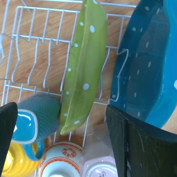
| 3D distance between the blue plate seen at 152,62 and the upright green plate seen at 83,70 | 8.8 centimetres |
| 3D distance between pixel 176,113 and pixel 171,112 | 20.2 centimetres |
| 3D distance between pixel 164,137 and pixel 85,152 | 16.3 centimetres |
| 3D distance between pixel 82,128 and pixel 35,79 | 15.0 centimetres |
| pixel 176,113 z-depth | 32.7 centimetres |
